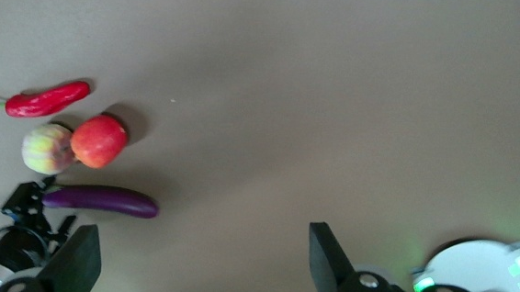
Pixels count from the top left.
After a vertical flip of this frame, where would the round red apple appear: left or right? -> left
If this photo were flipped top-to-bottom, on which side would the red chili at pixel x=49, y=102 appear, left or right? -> left
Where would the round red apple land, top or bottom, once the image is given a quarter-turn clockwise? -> top
